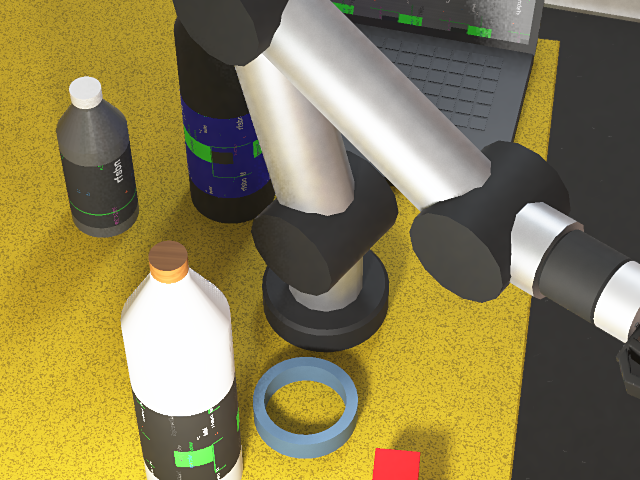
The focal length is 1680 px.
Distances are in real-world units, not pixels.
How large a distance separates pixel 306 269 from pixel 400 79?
230 mm

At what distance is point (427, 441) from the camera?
154.3 cm

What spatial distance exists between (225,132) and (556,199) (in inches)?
14.37

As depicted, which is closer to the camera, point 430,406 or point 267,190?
point 430,406

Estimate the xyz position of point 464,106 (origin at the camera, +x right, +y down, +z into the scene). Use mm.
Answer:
(154, -143, 1793)

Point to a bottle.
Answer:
(97,162)

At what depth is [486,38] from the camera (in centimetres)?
184.9

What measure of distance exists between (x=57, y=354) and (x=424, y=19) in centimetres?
56.7

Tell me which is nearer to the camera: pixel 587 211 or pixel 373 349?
pixel 373 349

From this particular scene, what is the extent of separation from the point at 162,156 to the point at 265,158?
315 millimetres

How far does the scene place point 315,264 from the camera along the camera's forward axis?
1.50m

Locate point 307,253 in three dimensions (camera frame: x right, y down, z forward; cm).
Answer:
(-1.1, 1.2, 150.0)

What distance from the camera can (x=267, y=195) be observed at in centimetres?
170.6

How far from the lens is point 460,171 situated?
1.37 metres

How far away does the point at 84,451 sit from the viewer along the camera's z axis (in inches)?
60.59

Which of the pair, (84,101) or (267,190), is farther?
(267,190)

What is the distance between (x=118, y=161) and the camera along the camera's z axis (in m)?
1.63

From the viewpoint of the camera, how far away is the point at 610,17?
3.18 m
